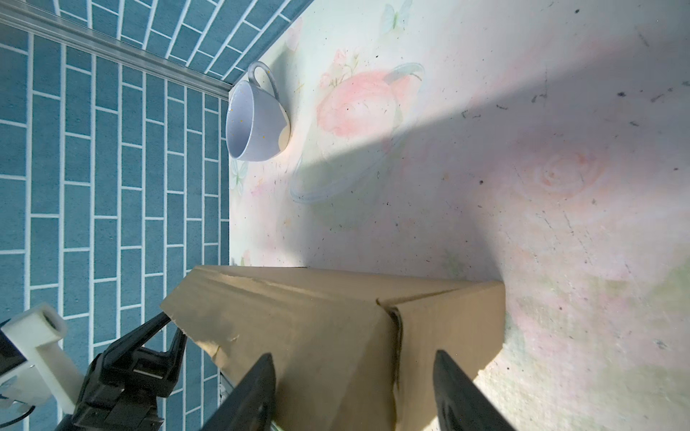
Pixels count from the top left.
Prompt: With the camera's leftward direction counted as positive, is the sideways correction the gripper needs to line up with the white mug negative or positive?
Response: Positive.

Prompt: In a sideways sweep starting at the far right edge of the camera view, does the gripper line up with the white mug before or after its current spot?
Response: After.

